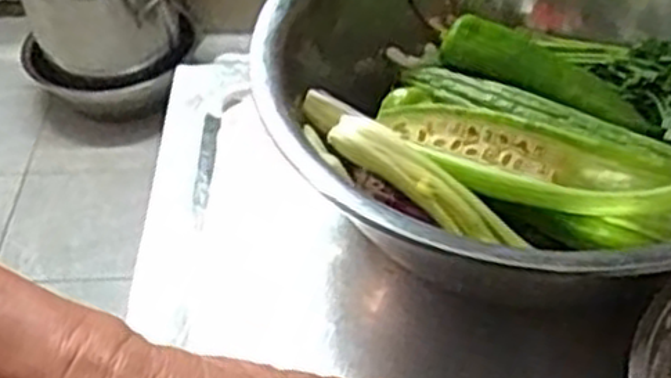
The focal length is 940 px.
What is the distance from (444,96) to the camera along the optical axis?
2.563ft

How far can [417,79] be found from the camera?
80.1 cm

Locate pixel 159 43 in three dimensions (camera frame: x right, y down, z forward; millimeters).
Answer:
(-396, -325, 2203)

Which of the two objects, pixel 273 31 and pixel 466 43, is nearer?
pixel 273 31

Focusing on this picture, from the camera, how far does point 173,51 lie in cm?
220.0

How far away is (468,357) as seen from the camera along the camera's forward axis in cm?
68.4

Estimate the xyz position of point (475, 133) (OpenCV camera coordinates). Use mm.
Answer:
(105, -41, 705)

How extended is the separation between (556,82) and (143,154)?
1664 millimetres

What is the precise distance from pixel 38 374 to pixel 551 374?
467 mm

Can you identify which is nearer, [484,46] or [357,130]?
[357,130]

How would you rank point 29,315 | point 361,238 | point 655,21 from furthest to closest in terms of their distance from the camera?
1. point 655,21
2. point 361,238
3. point 29,315

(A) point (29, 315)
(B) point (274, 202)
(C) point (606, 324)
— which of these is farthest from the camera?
(B) point (274, 202)

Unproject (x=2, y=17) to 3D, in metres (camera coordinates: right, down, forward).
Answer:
(-0.845, -0.430, 2.496)

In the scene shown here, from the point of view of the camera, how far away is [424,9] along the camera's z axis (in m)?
0.831

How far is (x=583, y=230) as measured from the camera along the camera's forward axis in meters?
0.679

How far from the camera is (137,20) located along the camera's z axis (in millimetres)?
2172

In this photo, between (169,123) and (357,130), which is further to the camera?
(169,123)

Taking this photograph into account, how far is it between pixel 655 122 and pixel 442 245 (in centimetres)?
28.5

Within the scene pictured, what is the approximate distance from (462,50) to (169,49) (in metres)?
1.479

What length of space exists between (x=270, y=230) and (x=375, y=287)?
0.246 metres

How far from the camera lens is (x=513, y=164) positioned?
689 millimetres

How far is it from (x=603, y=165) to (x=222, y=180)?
39.4 cm

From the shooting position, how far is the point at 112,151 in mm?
2326
